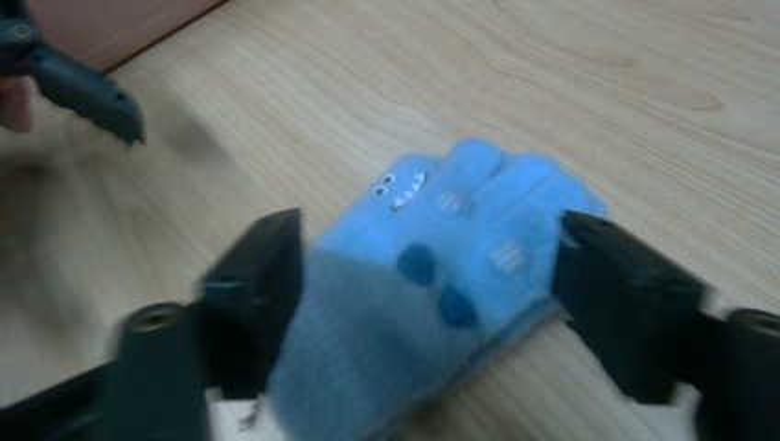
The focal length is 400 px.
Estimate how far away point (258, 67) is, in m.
0.225
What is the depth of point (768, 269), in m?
0.143
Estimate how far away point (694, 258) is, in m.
0.148
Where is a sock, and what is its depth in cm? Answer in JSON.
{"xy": [429, 267], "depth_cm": 13.2}
